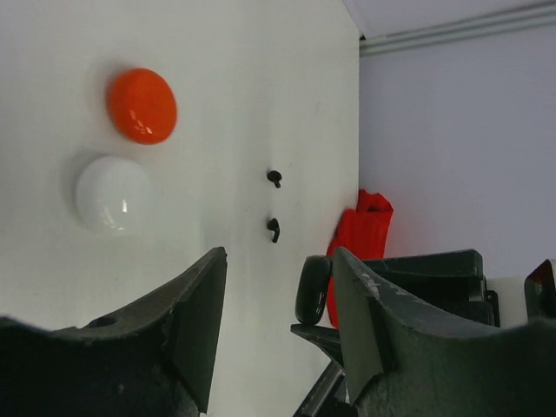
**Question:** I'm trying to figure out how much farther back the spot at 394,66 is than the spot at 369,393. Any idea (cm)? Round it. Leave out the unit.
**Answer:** 74

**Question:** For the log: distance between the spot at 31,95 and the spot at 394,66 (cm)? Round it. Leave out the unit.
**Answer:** 82

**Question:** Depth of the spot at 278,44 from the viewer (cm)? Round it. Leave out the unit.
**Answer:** 42

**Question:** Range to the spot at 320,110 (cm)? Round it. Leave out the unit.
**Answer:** 56

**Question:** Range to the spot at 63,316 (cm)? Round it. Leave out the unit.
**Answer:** 19

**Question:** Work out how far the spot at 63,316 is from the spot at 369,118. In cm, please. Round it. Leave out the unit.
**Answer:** 80

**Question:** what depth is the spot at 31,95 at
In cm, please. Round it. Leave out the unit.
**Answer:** 17

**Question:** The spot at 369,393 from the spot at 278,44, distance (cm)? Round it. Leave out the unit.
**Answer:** 42

